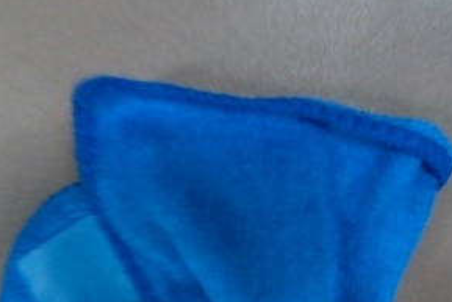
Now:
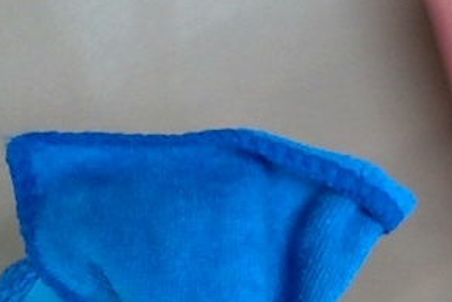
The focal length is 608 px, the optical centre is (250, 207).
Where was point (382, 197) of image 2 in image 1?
moved
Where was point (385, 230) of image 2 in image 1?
moved
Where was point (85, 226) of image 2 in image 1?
moved
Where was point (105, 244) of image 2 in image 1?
moved
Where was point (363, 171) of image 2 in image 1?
moved
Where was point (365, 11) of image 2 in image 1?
out of view
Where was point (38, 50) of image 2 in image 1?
out of view
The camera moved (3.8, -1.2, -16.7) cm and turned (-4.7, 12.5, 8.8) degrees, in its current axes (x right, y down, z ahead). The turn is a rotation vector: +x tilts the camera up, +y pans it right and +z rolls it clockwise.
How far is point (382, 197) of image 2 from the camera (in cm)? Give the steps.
Same point in image 1: it moved, so can't triangulate
Depth by eye ≈ 16.1 cm
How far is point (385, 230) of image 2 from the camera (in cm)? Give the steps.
Same point in image 1: it moved, so can't triangulate
Depth by eye ≈ 16.5 cm
